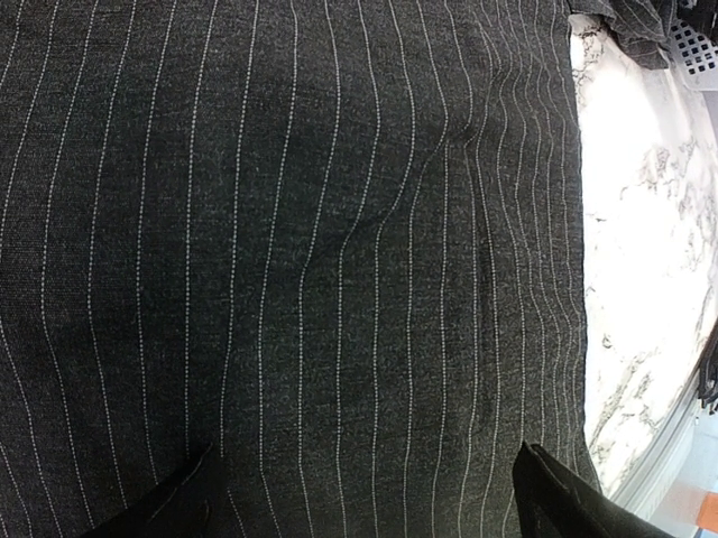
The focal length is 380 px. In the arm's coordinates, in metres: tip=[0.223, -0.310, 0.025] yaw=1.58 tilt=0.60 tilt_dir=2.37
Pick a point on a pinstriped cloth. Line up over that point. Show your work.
Pinstriped cloth: at (293, 240)
Where the gripper would land: (344, 447)
Error right in the image: about -0.013 m
Error up in the image: about 0.063 m
Image right, in the arm's axes = (cos(yaw), sin(yaw)) = (cos(1.58), sin(1.58)) = (-0.009, 1.000)
Image up, in the arm's axes = (-sin(yaw), cos(yaw)) = (-1.000, -0.009)
Move = error right * image right + error up * image up = -0.013 * (-0.009, 1.000) + 0.063 * (-1.000, -0.009) = (-0.063, -0.014) m
Goal = tip + move = (0.223, -0.310) + (-0.063, -0.014) = (0.160, -0.324) m
Length of the move = sqrt((-0.063)^2 + (-0.014)^2) = 0.065 m
Lined up already (within 0.02 m)? 0.065 >= 0.02, so no
